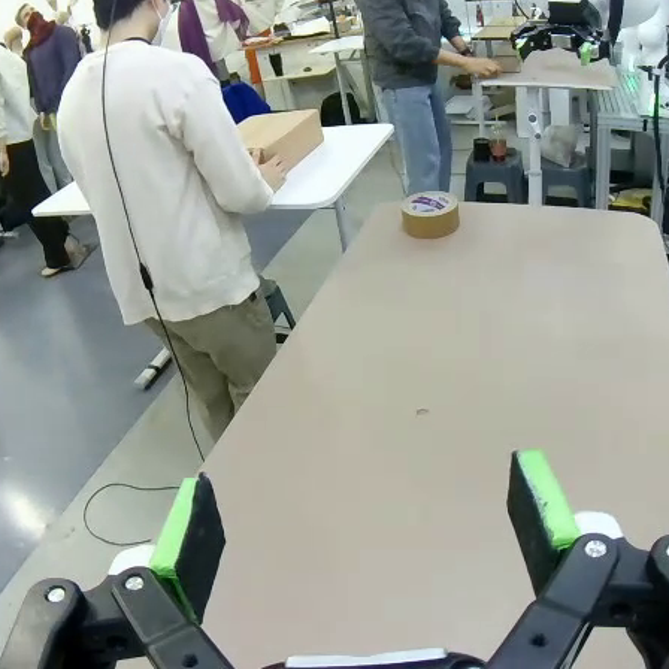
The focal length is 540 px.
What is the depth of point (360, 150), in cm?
146.9
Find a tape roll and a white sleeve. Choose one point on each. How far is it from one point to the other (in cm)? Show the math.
Tape roll: at (429, 214), depth ≈ 96.7 cm
White sleeve: at (227, 167), depth ≈ 95.3 cm
Offset across the image ≈ 37.8 cm
Depth offset = 96.7 − 95.3 = 1.4 cm
Distance = √(offset across the image² + depth offset²) = √(37.8² + 1.4²) = 37.8 cm
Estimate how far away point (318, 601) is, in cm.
48.3
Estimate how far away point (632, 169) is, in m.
2.462
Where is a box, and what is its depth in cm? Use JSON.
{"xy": [290, 135], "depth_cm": 142.1}
